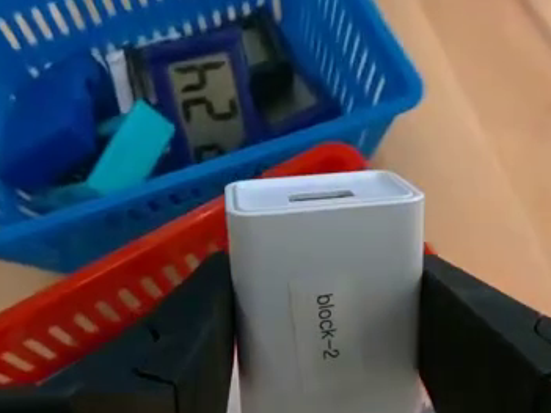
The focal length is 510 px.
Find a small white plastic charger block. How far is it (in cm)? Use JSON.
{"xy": [327, 228], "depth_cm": 8.9}
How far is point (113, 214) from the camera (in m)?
0.152
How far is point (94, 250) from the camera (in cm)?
16.9
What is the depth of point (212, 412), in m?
0.081
